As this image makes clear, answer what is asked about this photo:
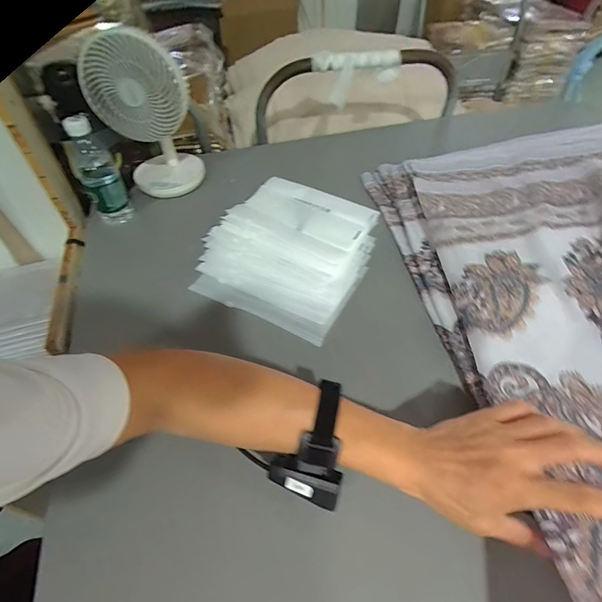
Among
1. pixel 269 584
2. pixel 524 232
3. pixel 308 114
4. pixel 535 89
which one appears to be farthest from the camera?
pixel 535 89

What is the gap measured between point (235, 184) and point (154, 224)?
0.590ft

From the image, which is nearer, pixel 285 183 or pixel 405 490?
pixel 405 490

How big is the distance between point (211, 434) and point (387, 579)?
237mm

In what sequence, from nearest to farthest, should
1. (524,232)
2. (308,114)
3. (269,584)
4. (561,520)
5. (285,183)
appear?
(561,520)
(269,584)
(524,232)
(285,183)
(308,114)

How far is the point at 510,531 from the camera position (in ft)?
0.990

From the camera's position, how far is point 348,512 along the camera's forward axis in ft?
1.278

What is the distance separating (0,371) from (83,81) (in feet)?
1.768

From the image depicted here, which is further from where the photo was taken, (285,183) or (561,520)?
(285,183)

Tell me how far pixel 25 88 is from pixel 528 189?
35.24 inches

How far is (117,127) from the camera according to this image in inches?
24.58

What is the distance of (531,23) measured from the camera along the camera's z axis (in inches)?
67.70

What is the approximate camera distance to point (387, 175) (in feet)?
2.353

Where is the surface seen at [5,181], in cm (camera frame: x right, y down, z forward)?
(-49.1, -19.9, 60.9)

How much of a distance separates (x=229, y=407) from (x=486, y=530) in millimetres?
236

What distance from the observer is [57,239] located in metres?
0.694

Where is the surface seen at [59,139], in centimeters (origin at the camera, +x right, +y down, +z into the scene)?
(-43.1, -28.8, 65.4)

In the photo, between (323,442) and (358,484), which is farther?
(358,484)

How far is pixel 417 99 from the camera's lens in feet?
3.642

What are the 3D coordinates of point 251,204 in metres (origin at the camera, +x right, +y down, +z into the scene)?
(-0.092, -0.178, 0.676)

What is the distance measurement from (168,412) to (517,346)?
1.321 ft

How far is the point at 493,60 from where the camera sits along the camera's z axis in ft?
5.586

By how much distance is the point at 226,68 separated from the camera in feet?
3.633
